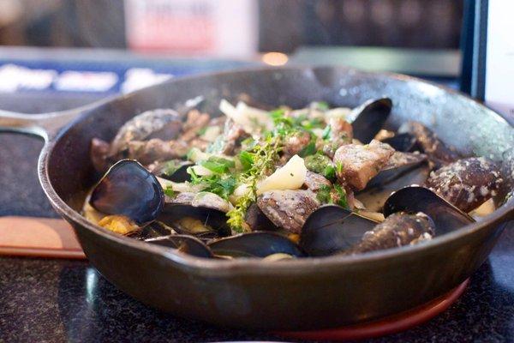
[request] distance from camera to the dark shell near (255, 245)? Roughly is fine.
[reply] 47 cm.
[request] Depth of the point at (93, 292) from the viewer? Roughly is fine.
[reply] 52 cm.
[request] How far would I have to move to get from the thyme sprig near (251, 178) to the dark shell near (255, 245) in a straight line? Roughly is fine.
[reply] 6 cm.
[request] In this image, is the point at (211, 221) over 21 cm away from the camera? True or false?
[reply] True.
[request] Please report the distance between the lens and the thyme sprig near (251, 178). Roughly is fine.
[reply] 52 cm.
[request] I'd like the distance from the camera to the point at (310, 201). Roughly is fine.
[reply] 50 cm.
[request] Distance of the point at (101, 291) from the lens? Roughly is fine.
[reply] 52 cm.
